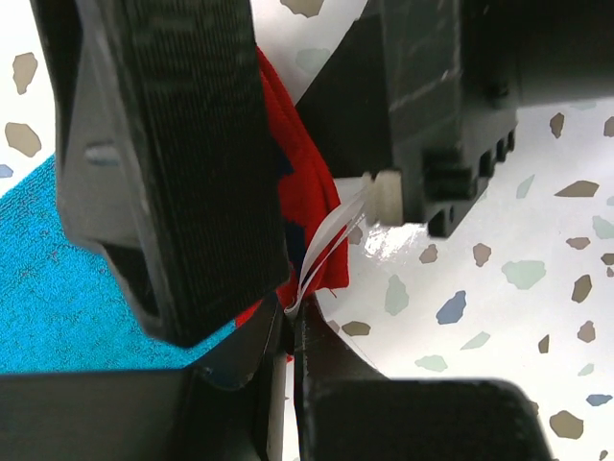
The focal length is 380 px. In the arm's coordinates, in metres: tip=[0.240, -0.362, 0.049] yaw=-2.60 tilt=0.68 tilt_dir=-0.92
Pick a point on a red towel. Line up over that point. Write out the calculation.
Red towel: pixel (308, 192)
Where the gripper would land: (301, 271)
Offset right in the image ≈ 0.006 m
Offset up in the image ≈ 0.041 m
Image right, in the arm's axes = (cos(yaw), sin(yaw)) = (cos(-2.60), sin(-2.60)) = (-0.857, -0.516)
Image up, in the arm's axes = (-sin(yaw), cos(yaw)) = (0.516, -0.857)
Move = offset right × image right + offset up × image up = 0.006 × (-0.857, -0.516) + 0.041 × (0.516, -0.857) = (0.016, -0.038) m
Target = tip + move = (0.240, -0.362) + (0.016, -0.038) = (0.256, -0.400) m
Length of the move = √(0.016² + (-0.038)²) = 0.041 m
Lined up before moving (within 0.02 m)? 0.041 ≥ 0.02, so no
